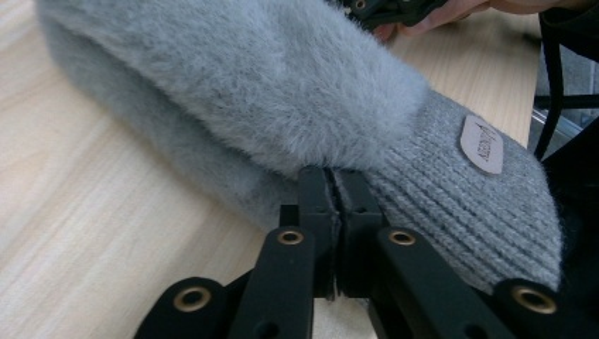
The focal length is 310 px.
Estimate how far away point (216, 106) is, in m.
0.115
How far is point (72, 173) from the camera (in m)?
0.139
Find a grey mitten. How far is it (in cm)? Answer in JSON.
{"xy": [260, 89], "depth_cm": 12.4}
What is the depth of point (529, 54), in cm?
26.6
